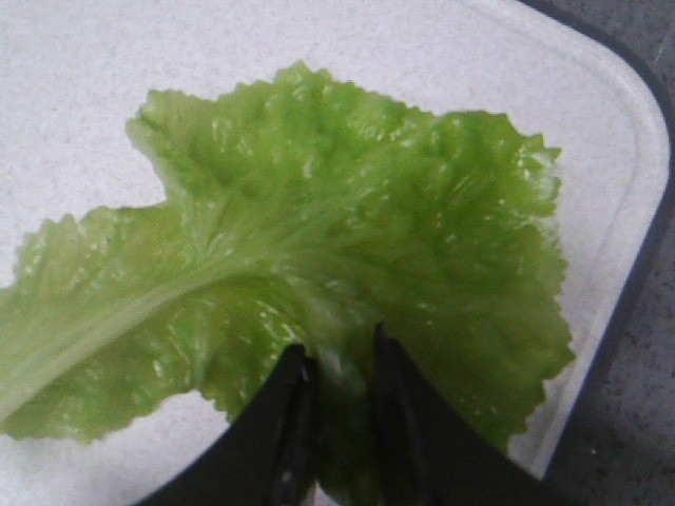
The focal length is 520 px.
* **3D distance between the surface at (56,82) and the surface at (276,336) (cm):** 9.8
* **more distant: the surface at (468,412) or the surface at (474,465):** surface at (468,412)
* **the surface at (627,67) depth estimate (cm):** 16.3
* **range to the surface at (57,440) (cm):** 12.3
